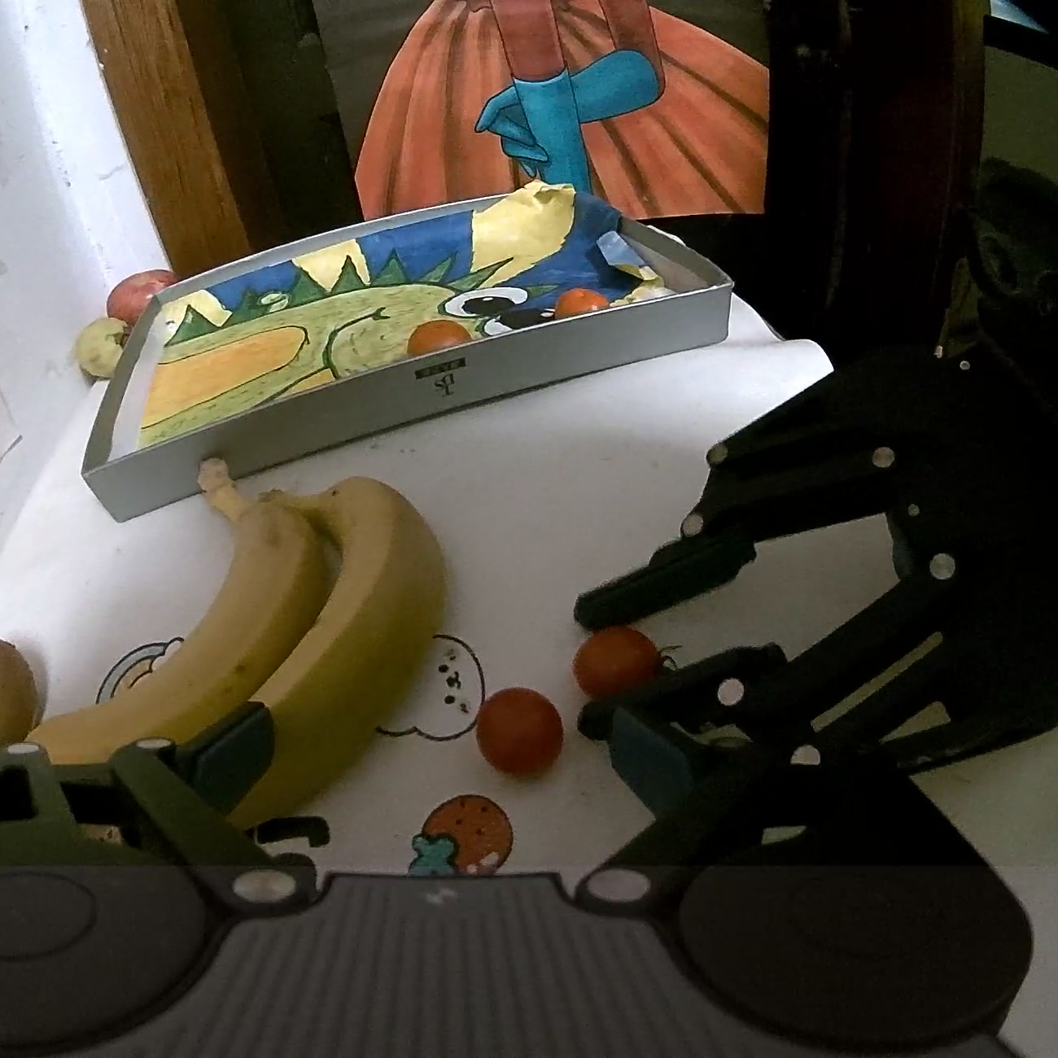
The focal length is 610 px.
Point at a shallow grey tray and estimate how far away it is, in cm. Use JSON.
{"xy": [384, 398], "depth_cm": 27.2}
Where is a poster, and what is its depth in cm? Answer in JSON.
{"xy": [637, 104], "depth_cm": 58.0}
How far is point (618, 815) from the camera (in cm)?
15.6
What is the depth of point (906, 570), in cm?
12.3
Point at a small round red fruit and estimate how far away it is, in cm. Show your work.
Position in the image: (519, 725)
Edges: (475, 732), (563, 732)
Apparent size = 563 - 475 = 88 px
Real size ≈ 2.5 cm
Distance = focal length * real size / apparent size = 610 * 2.5 / 88 = 17.3 cm
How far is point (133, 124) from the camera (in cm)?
36.3
